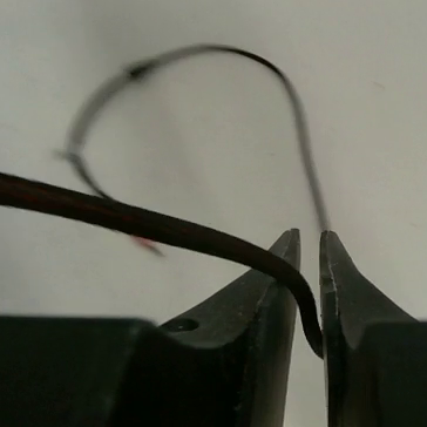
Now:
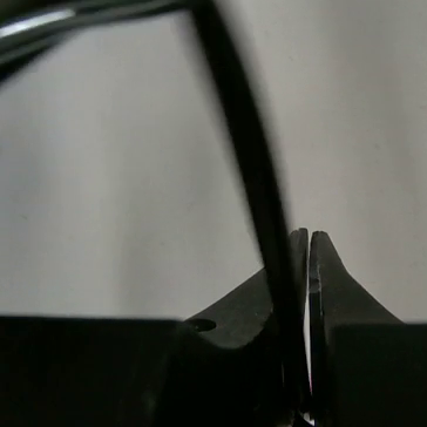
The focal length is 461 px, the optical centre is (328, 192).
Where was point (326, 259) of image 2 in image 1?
on the gripper
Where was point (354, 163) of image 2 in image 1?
[155, 185]
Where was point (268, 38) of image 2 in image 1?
[44, 86]
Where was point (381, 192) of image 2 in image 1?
[187, 206]
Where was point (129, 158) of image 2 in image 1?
out of view
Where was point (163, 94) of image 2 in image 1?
out of view
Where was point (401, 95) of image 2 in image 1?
[190, 117]
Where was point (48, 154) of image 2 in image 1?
out of view
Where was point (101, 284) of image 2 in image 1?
out of view
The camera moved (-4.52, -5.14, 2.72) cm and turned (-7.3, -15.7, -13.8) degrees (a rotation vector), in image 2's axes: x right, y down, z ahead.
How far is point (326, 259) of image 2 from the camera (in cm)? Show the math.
Match in image 1: it moves with the camera, so can't triangulate
Depth by eye ≈ 11.8 cm
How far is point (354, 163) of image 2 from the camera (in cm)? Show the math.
Match in image 1: (155, 185)
Lens distortion: small
Corrected for the turn = (155, 185) rotated by (7.3, 15.7, 13.8) degrees = (299, 104)
Parallax in y = 104 - 163 = -59 px
Pixels from centre = 104 - 192 = -88 px
Depth = (focal length * move down - pixels from centre * move ahead) / parallax = (461 * (-5.14) - (-88) * 2.72) / (-59) = (-2369.54 - (-239.36)) / (-59) = -2130.18 / (-59) = 36.1 cm
